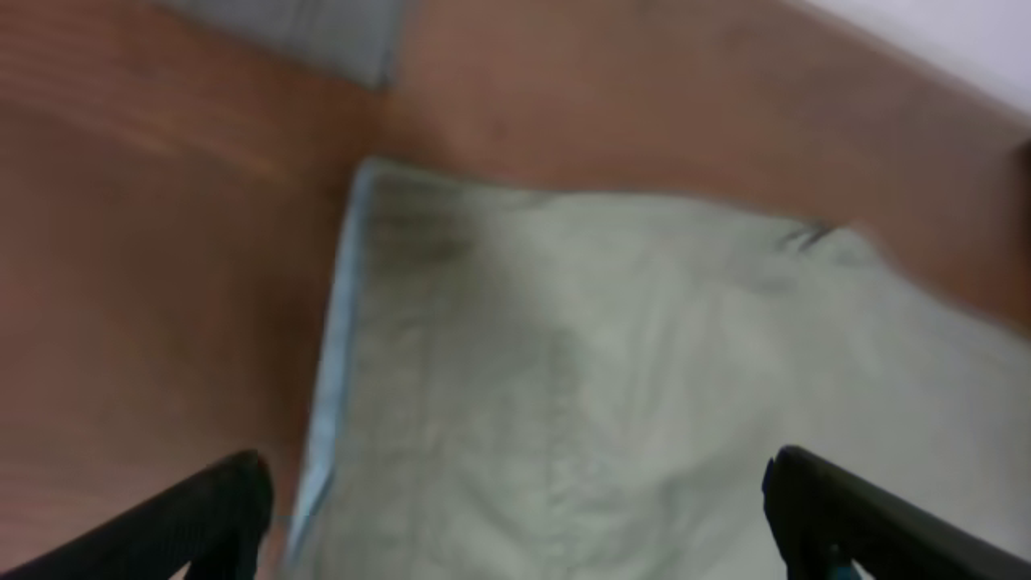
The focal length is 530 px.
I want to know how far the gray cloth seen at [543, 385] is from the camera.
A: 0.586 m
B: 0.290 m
B
